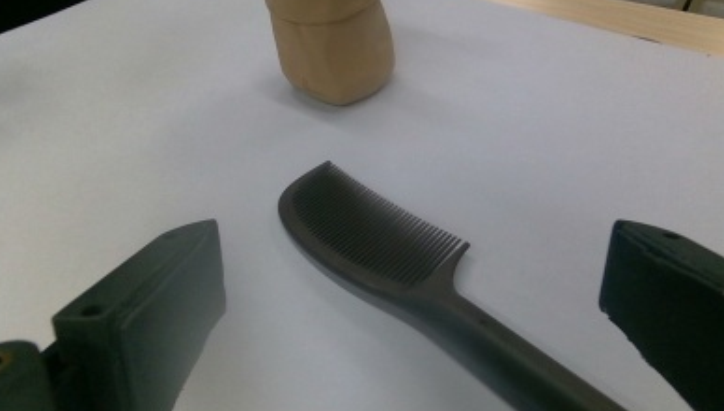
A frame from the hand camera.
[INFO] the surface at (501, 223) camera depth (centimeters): 20
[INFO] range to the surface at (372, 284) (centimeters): 18
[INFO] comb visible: Y
